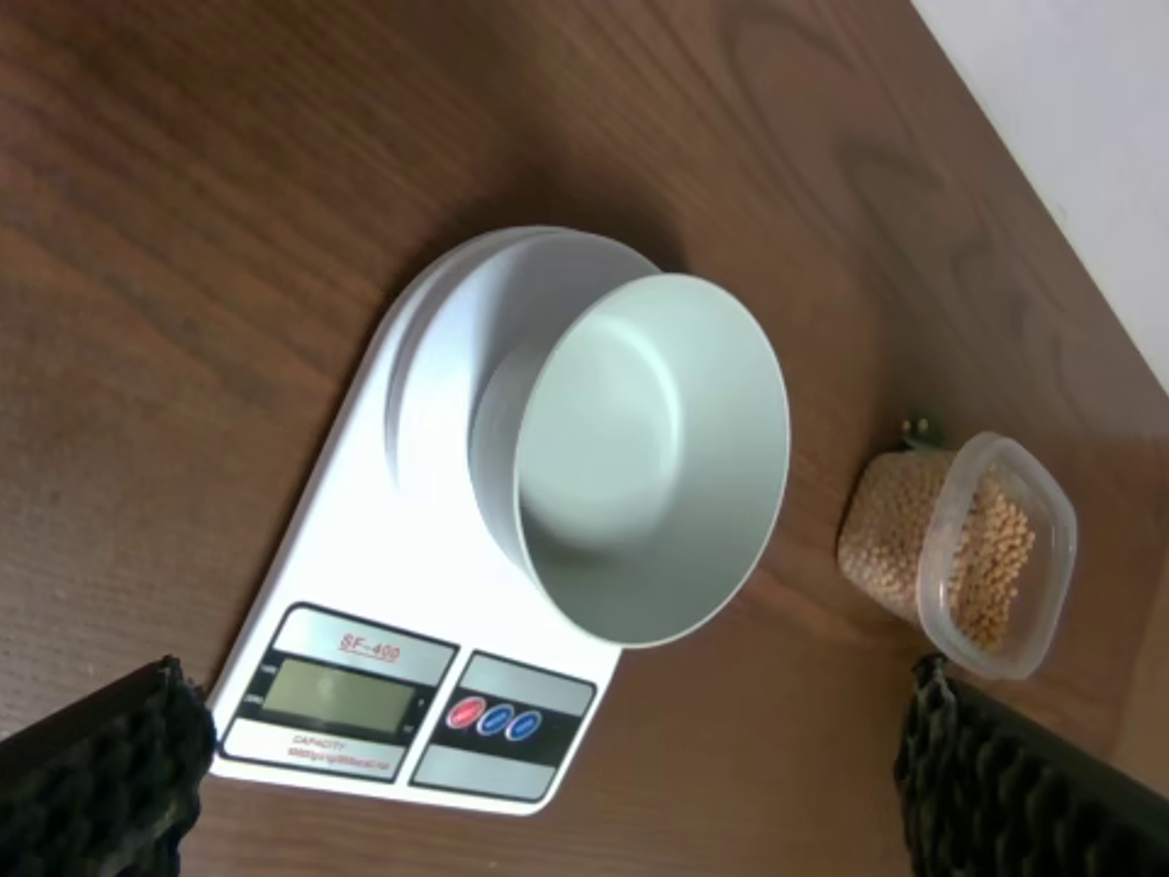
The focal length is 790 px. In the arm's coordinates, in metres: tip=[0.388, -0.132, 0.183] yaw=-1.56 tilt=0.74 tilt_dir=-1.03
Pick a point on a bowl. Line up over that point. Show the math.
Bowl: at (653, 451)
Going straight down, the gripper lands at: (174, 494)
Offset right in the picture ≈ 0.161 m
Offset up in the picture ≈ 0.007 m
Picture right, in the arm's axes = (cos(yaw), sin(yaw)) = (cos(-1.56), sin(-1.56)) = (0.011, -1.000)
Picture up, in the arm's axes = (-sin(yaw), cos(yaw)) = (1.000, 0.011)
Move = offset right · picture right + offset up · picture up = 0.161 · (0.011, -1.000) + 0.007 · (1.000, 0.011) = (0.009, -0.161) m
Goal = tip + move = (0.388, -0.132) + (0.009, -0.161) = (0.397, -0.293) m
Distance to move = √(0.009² + (-0.161)²) = 0.161 m
Lined up to begin with (within 0.02 m)? 0.161 ≥ 0.02, so no
